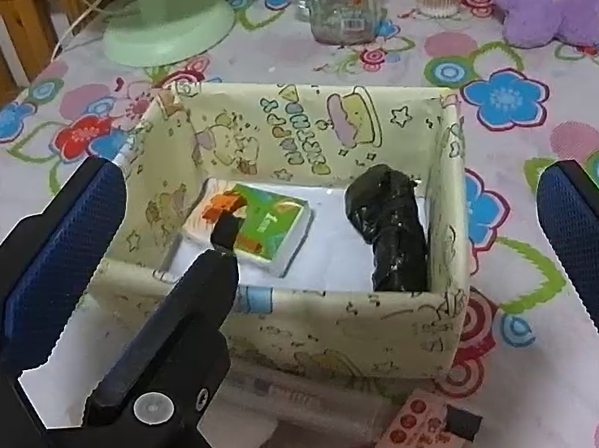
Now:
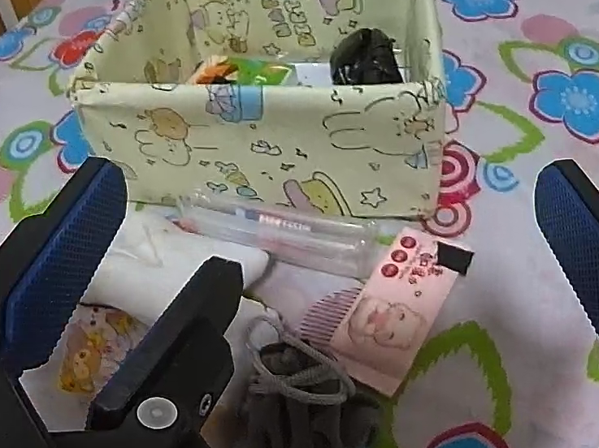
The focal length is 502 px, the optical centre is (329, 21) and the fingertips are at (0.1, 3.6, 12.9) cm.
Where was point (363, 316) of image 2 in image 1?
out of view
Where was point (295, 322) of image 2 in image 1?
out of view
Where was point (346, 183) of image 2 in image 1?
[358, 357]
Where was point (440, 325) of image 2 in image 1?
out of view
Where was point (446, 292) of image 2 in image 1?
out of view
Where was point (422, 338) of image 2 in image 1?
out of view
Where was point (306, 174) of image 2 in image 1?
[317, 349]
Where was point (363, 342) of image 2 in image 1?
out of view
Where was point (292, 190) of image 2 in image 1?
[303, 358]
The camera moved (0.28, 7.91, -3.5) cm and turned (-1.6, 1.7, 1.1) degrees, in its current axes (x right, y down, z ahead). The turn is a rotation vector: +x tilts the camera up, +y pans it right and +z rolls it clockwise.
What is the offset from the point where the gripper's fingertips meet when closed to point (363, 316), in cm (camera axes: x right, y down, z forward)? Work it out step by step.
Match in image 1: out of view, so can't triangulate
Estimated depth ≈ 20.8 cm
Right of the camera ≈ 1.6 cm
Down from the camera ≈ 14.0 cm
Offset = (right, down, depth) - fingertips = (1.6, 14.0, 20.8) - (0.1, 3.6, 12.9) = (1.5, 10.4, 7.9) cm
Would closing now pinch that exact spot? no
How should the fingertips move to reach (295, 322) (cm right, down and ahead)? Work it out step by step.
Match in image 1: out of view, so can't triangulate
Estimated depth ≈ 21.6 cm
Right of the camera ≈ -1.7 cm
Down from the camera ≈ 14.9 cm
Offset = (right, down, depth) - fingertips = (-1.7, 14.9, 21.6) - (0.1, 3.6, 12.9) = (-1.8, 11.3, 8.7) cm
Would closing now pinch that exact spot? no
